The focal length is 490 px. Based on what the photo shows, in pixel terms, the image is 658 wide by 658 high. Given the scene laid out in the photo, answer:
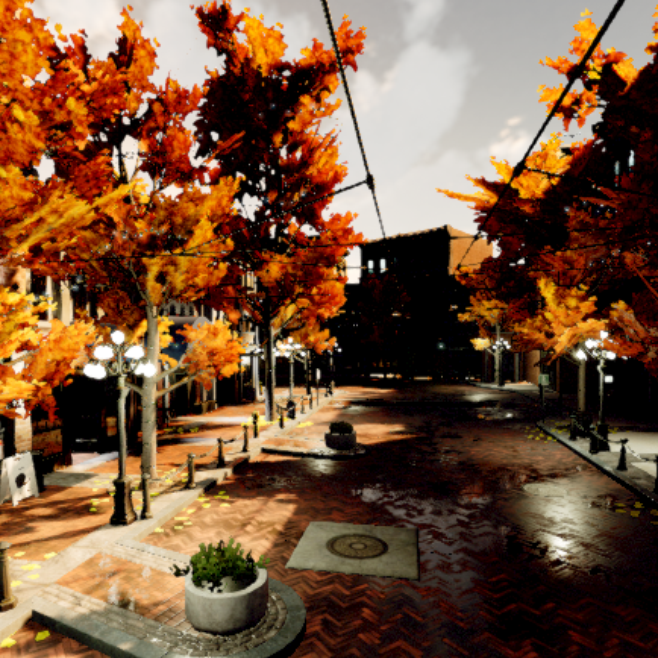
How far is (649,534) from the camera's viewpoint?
902cm

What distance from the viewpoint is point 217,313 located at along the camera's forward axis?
26537 mm

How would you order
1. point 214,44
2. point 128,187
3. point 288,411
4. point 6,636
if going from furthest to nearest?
1. point 288,411
2. point 214,44
3. point 128,187
4. point 6,636

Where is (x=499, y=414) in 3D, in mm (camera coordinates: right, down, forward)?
(8204, 4260, 23948)

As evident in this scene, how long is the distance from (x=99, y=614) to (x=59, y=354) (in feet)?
11.0

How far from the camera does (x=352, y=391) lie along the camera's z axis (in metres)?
35.6

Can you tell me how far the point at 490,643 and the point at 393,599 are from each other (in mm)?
1385

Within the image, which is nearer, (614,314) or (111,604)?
(111,604)

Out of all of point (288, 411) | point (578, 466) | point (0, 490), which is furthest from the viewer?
point (288, 411)

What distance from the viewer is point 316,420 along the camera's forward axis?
22199 millimetres

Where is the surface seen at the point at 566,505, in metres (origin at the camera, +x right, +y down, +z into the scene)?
(5.09, 3.86, 10.58)

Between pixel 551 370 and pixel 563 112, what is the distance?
84.9 feet

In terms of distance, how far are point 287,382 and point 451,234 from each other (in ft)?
69.3

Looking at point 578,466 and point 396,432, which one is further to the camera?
point 396,432

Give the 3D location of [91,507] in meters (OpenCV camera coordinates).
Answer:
(-5.12, 3.84, 9.83)

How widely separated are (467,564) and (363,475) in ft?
17.8

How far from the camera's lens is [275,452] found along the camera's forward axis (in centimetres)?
1543

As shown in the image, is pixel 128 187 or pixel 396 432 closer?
pixel 128 187

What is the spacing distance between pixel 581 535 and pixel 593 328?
9.89m

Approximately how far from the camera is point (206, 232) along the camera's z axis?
10.9 metres

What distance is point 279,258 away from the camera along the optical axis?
19.3 m

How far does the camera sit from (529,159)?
21455 millimetres

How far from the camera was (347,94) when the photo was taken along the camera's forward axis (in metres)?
3.10
